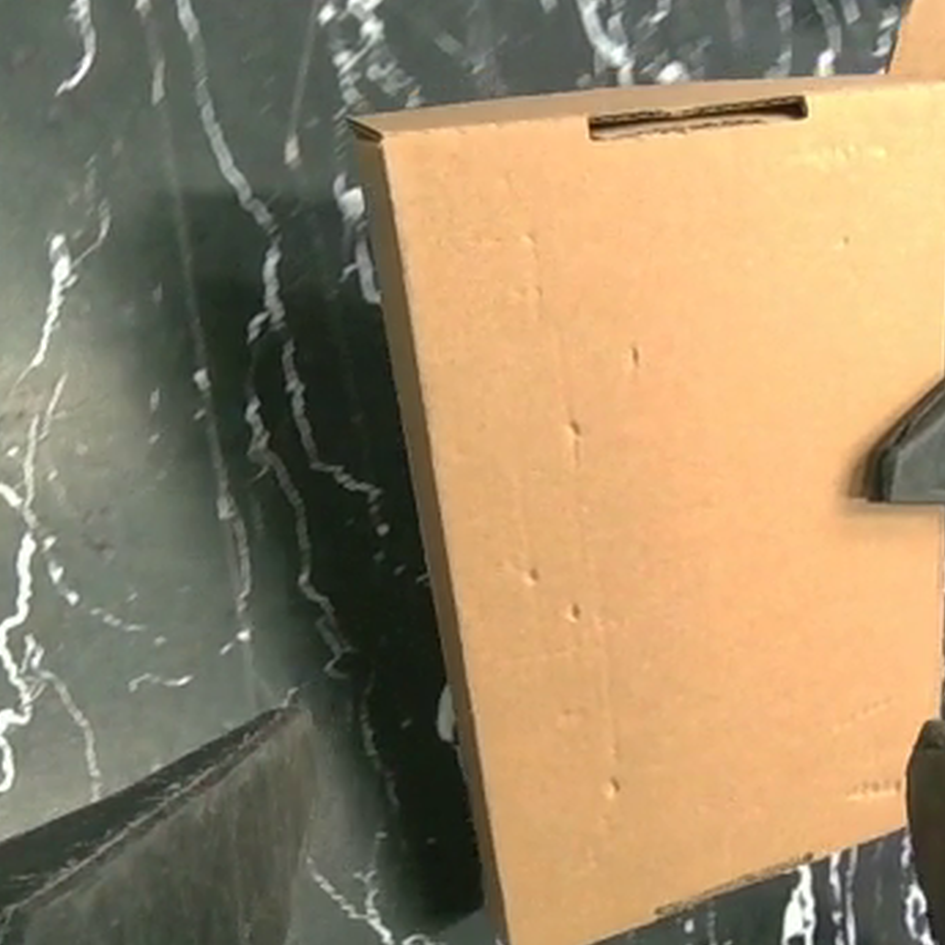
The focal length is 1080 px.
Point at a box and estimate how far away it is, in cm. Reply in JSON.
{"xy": [666, 299], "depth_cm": 22.6}
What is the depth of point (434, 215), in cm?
20.1
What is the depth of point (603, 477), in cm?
23.4
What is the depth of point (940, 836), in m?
0.133
